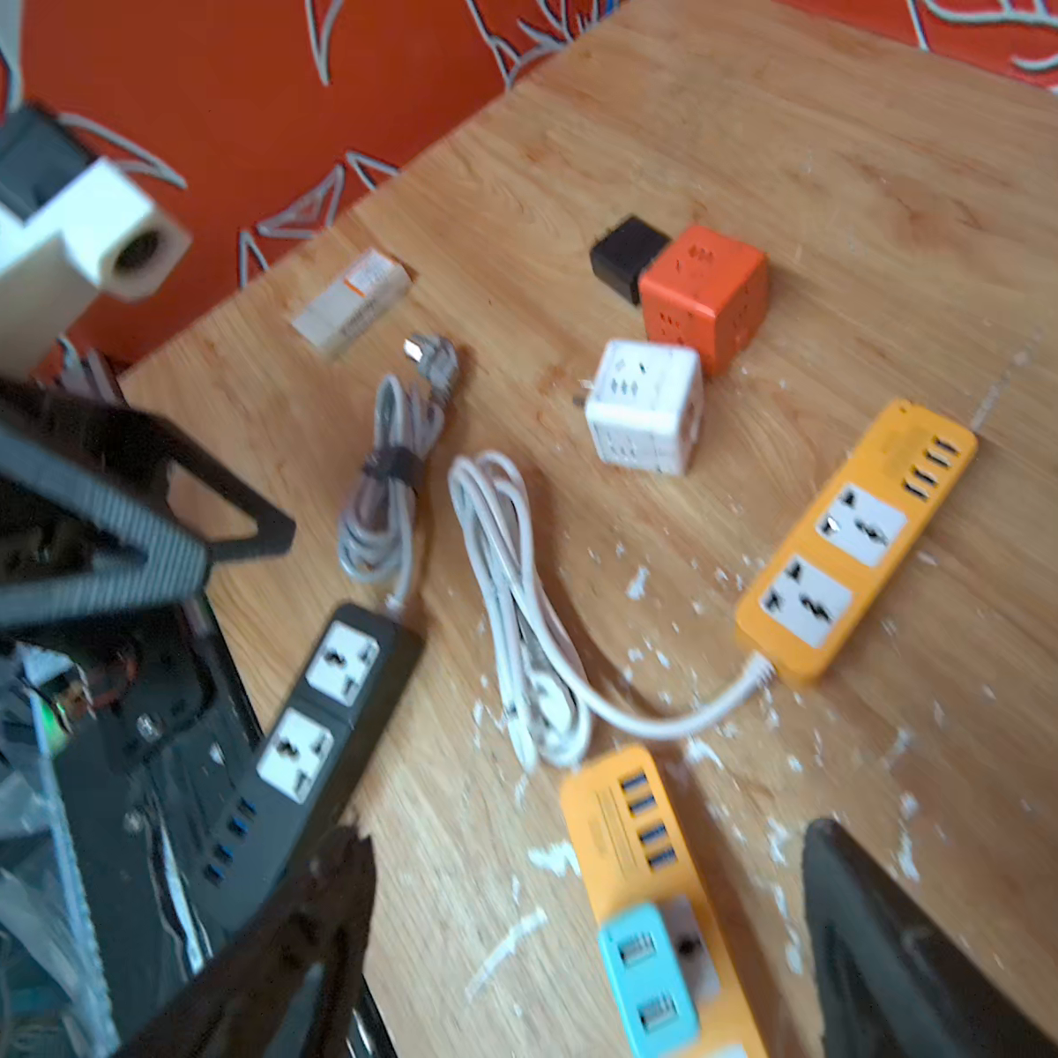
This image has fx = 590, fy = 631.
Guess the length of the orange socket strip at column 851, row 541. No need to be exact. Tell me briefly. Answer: Around 16 cm, longest side.
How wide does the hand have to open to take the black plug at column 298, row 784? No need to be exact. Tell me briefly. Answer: Somewhere near 6 cm.
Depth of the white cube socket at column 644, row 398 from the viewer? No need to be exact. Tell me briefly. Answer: The depth is 35 cm.
